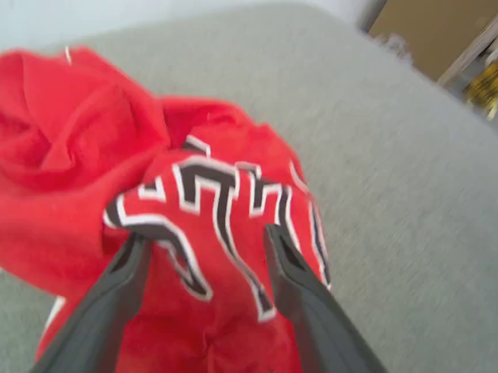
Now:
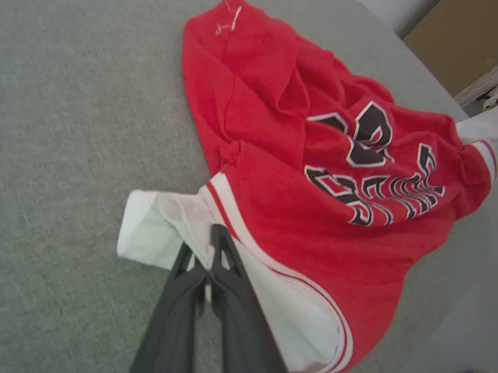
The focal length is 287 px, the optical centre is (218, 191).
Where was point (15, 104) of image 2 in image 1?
out of view
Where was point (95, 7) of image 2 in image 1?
out of view
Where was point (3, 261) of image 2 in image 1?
out of view
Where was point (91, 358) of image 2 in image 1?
out of view
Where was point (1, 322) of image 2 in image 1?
out of view
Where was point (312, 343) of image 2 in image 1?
out of view
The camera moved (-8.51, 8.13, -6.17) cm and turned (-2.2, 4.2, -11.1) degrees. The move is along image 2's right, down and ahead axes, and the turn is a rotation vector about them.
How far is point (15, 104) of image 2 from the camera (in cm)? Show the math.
In image 1: out of view, so can't triangulate
Estimated depth ≈ 16.8 cm
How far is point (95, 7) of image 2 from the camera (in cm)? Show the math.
In image 1: out of view, so can't triangulate
Estimated depth ≈ 23.7 cm
